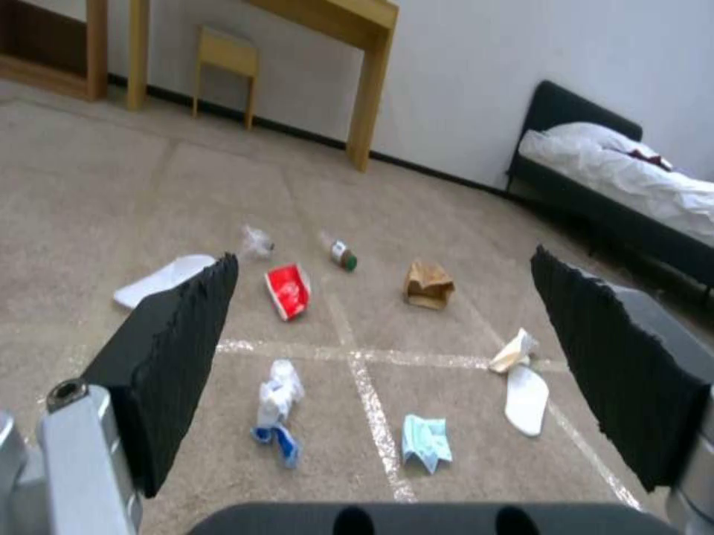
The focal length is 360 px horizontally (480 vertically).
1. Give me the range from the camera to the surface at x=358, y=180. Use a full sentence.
The z-distance from the camera to the surface at x=358, y=180 is 2.24 m.
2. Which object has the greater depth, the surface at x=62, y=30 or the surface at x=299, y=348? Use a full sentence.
Checking the surface at x=62, y=30 against the surface at x=299, y=348, the farther from the camera turns out to be the surface at x=62, y=30.
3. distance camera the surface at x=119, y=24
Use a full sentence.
The picture puts the surface at x=119, y=24 at a depth of 2.12 m.
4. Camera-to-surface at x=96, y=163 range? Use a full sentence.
The distance between the lens and the surface at x=96, y=163 is 1.30 m.
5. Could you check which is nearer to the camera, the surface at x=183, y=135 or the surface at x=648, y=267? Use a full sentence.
Measured from the camera, the closer of the surface at x=183, y=135 and the surface at x=648, y=267 is the surface at x=183, y=135.
